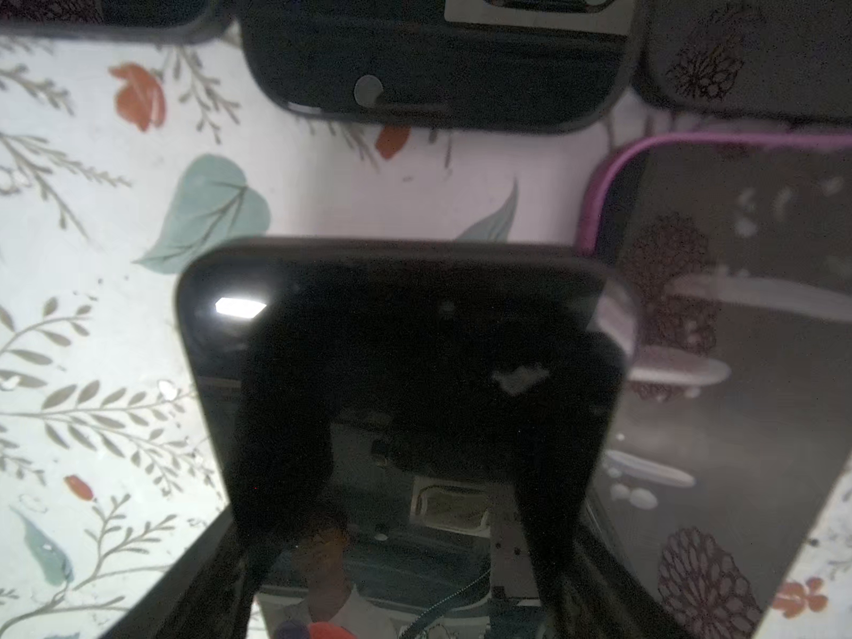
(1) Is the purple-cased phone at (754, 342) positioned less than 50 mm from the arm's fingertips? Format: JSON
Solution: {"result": false}
